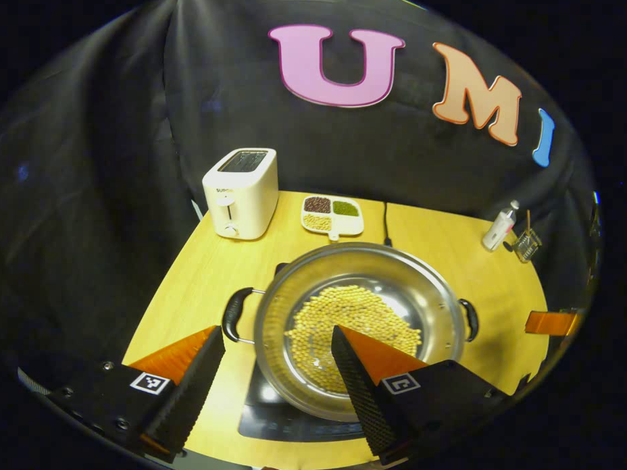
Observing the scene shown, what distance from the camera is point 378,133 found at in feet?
1.56

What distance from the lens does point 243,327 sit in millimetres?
308

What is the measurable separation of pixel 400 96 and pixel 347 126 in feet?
0.57

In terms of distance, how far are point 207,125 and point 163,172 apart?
0.23 m

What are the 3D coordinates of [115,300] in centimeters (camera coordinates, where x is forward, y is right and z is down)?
(42.0, -58.9, 22.8)

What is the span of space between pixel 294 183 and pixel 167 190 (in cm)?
42.7

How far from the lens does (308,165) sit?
0.57 meters

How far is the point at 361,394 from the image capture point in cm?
7.0

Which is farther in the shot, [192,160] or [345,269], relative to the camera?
[192,160]

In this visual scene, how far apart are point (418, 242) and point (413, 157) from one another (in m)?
0.25

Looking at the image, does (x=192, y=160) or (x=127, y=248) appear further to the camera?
(x=192, y=160)

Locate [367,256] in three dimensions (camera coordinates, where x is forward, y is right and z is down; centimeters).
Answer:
(32.2, 8.4, 3.7)

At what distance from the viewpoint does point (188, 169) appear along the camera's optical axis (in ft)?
1.95

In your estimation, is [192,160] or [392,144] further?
[192,160]

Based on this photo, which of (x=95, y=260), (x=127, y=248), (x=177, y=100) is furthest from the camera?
(x=127, y=248)

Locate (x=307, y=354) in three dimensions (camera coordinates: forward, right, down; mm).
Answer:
(248, -1, 181)

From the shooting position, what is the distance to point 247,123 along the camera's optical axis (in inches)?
19.25

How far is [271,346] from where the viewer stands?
221 millimetres

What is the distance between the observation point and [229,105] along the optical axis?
44.6 cm

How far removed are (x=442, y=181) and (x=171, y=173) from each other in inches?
33.47

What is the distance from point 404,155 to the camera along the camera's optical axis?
0.51 metres

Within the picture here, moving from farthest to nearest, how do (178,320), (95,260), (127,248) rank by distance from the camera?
(127,248)
(95,260)
(178,320)

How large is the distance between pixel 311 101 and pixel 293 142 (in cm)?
14.0
